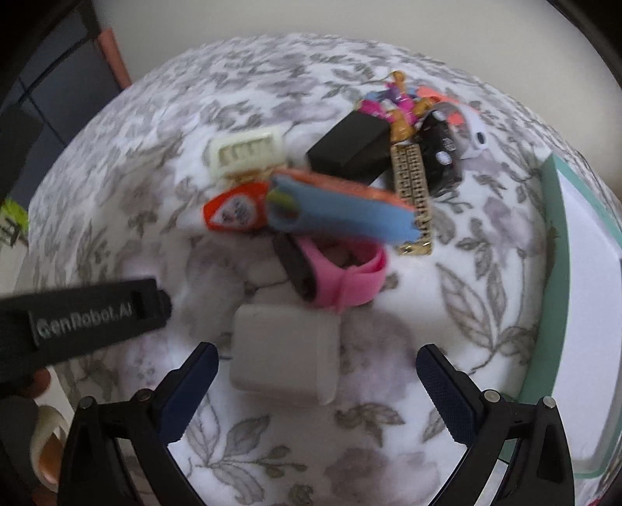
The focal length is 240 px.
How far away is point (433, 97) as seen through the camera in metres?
0.169

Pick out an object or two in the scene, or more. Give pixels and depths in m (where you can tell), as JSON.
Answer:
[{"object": "pink watch band", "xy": [342, 276]}, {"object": "orange bottle", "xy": [237, 210], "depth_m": 0.126}, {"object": "white rounded case", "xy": [285, 354]}, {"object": "black box", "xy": [350, 146], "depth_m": 0.114}, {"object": "gold patterned bar", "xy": [414, 194], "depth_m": 0.129}]

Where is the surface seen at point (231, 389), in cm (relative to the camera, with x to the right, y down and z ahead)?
(-4.4, 6.0, 11.0)

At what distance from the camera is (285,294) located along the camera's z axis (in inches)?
4.99

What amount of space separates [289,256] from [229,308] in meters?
0.052

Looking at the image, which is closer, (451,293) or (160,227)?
(451,293)

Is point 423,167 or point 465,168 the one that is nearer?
point 423,167

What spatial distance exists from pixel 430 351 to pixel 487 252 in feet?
0.289

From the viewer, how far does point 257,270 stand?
13.2 cm

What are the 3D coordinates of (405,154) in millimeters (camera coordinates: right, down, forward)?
(60, -80, 138)

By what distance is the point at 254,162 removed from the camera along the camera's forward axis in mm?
133

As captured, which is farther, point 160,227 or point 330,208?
point 160,227

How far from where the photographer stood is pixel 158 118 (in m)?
0.215

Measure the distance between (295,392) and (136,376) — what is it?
11.1 centimetres

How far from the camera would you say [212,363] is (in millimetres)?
98

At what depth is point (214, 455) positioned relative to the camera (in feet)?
0.312

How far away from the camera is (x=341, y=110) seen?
185 mm

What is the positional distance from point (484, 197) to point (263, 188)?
6.40 inches
